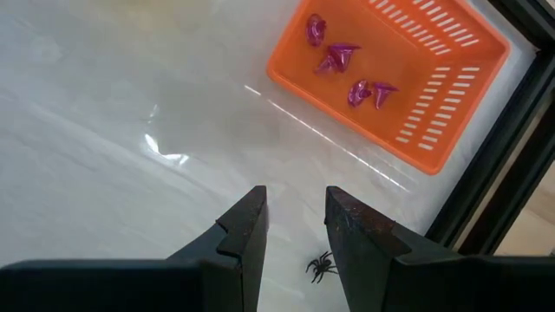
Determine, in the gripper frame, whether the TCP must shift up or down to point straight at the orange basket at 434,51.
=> up
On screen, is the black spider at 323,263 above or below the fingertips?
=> below
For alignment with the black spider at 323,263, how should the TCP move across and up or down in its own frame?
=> 0.034 metres right, 0.138 metres down
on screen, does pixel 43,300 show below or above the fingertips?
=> below
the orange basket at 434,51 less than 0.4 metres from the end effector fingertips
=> yes
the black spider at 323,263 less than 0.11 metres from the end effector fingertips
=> no
